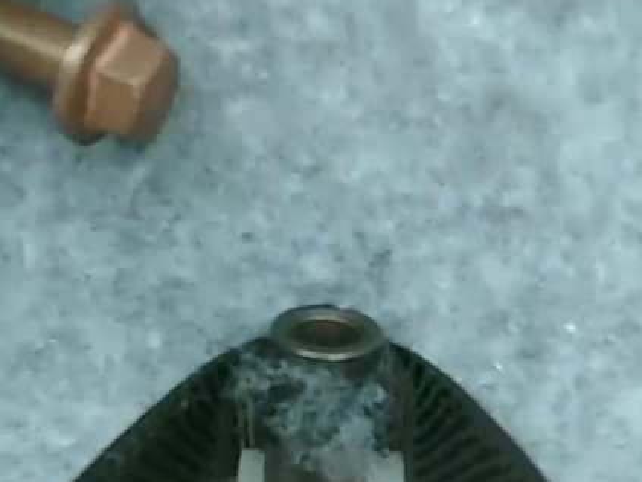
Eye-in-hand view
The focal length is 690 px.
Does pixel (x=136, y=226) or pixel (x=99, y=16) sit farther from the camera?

Pixel (x=136, y=226)

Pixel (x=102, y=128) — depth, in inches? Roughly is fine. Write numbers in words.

Four inches

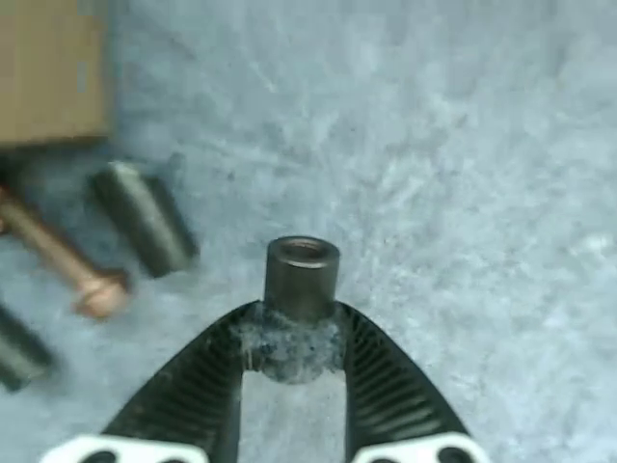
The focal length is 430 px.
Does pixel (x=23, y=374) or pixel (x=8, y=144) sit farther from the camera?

Pixel (x=23, y=374)

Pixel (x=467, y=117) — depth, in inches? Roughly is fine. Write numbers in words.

Five inches

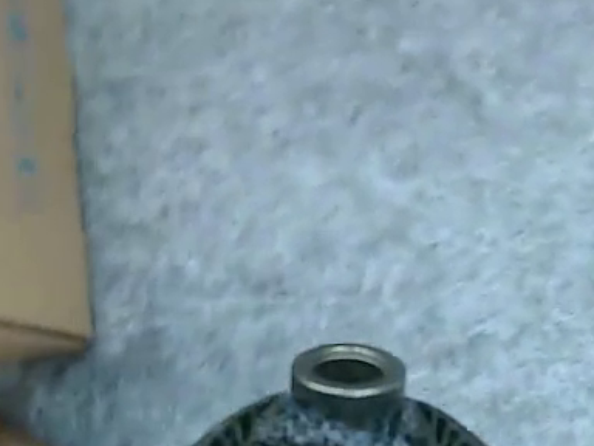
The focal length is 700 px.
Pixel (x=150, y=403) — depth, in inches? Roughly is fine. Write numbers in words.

Eight inches

